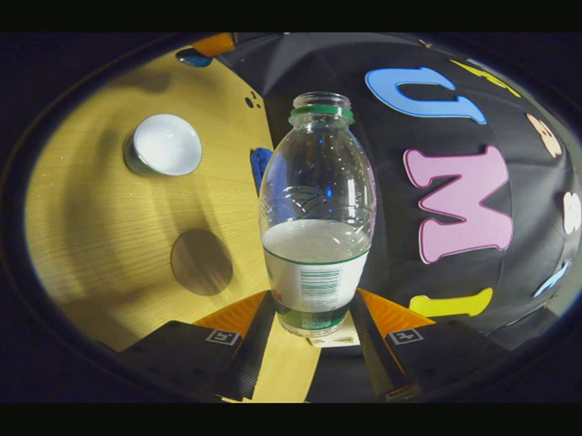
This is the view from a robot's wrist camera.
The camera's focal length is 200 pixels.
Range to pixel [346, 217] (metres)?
0.090 metres
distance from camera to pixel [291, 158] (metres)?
0.090 metres
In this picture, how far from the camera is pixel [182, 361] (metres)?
0.047 metres
